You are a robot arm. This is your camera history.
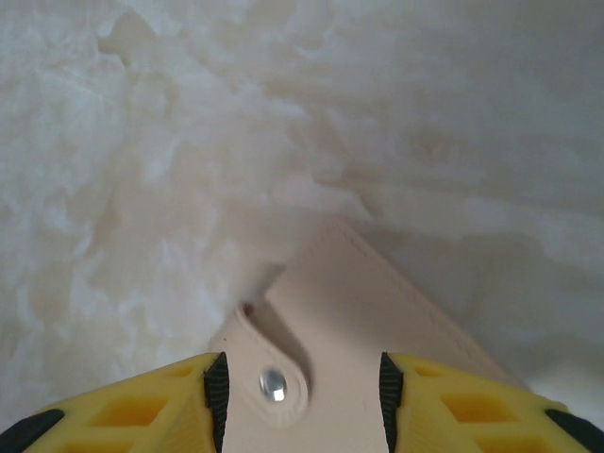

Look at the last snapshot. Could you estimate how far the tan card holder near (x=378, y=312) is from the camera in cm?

12.3 centimeters

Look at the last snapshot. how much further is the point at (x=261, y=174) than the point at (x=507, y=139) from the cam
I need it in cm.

3.7 centimeters

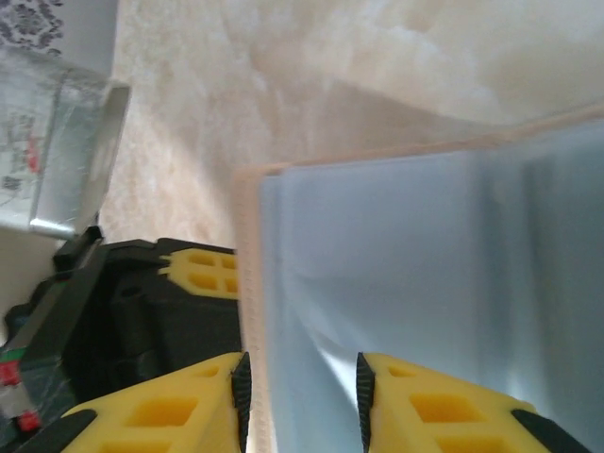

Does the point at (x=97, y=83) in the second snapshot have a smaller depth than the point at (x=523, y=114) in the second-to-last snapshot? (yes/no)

Yes

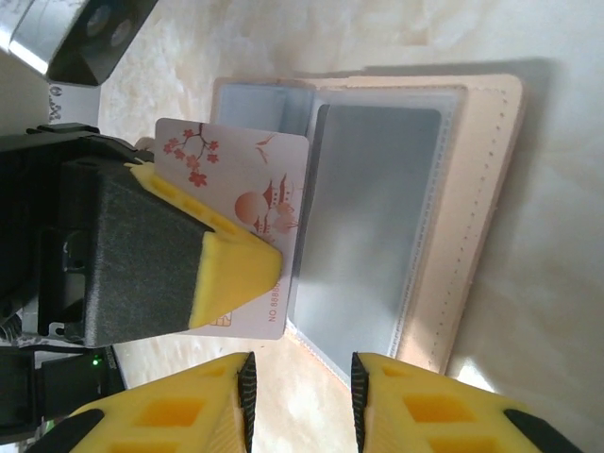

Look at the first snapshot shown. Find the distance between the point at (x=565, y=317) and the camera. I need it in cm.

10.3 centimeters

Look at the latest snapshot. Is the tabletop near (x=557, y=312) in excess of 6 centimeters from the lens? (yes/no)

Yes

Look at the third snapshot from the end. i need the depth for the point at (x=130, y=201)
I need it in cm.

18.2 centimeters

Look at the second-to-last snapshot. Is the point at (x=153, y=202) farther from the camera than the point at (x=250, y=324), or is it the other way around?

The point at (x=153, y=202)

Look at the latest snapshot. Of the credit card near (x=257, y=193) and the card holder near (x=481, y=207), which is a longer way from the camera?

The credit card

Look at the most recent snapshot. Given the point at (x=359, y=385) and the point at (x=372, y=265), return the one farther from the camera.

The point at (x=372, y=265)

